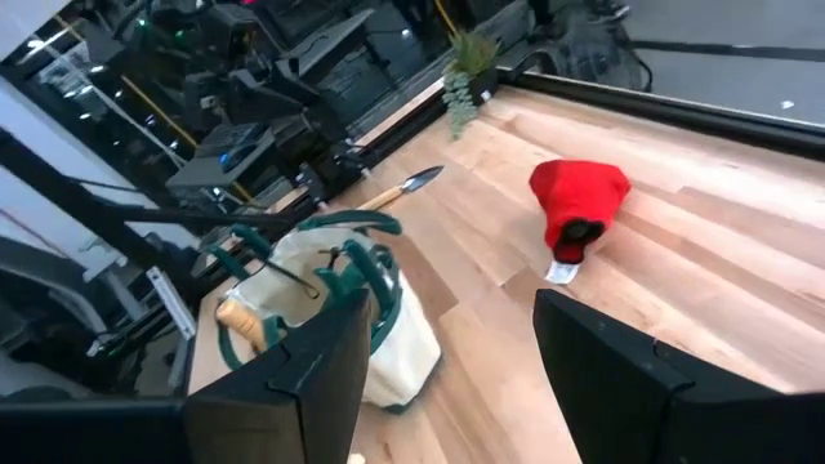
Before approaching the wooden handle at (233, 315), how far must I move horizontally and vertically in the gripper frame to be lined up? left: 15.7 cm, down: 11.9 cm
